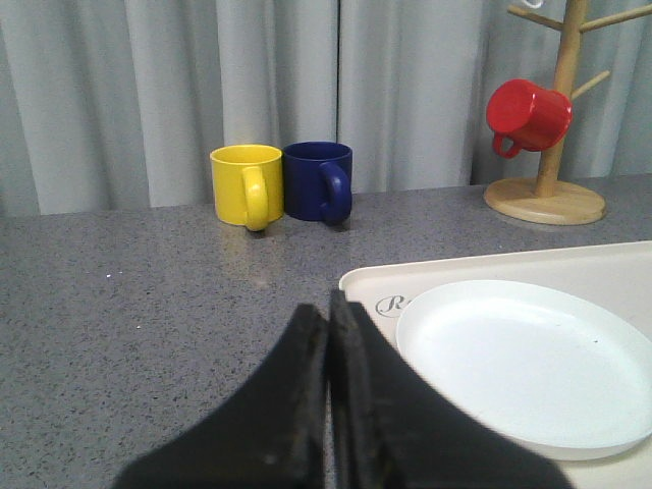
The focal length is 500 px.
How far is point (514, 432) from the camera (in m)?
0.315
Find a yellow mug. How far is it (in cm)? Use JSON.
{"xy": [248, 175], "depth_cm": 57.5}
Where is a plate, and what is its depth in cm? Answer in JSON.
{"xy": [537, 362], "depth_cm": 37.7}
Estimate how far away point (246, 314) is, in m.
0.440
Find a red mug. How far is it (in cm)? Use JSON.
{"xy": [528, 114], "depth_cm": 55.3}
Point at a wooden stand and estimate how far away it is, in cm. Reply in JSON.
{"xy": [542, 199], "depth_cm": 66.1}
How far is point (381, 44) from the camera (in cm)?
65.4
